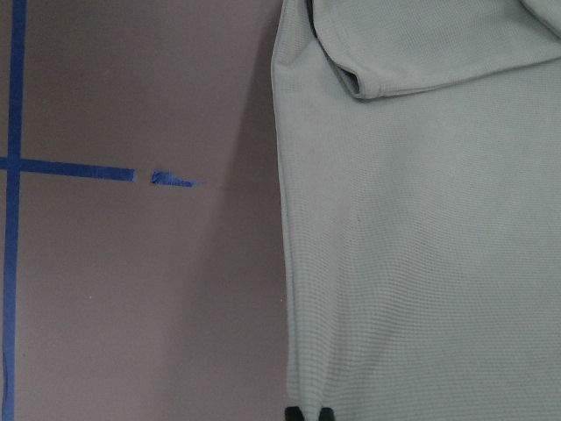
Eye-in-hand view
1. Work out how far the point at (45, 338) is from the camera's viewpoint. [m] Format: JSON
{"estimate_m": 0.331}
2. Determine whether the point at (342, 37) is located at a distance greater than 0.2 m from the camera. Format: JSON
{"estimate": true}
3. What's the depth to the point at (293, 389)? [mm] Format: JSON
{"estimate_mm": 156}
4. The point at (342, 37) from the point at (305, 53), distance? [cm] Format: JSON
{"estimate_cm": 3.0}
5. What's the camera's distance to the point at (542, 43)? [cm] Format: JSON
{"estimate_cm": 31.5}
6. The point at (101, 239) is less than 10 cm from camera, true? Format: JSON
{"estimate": false}
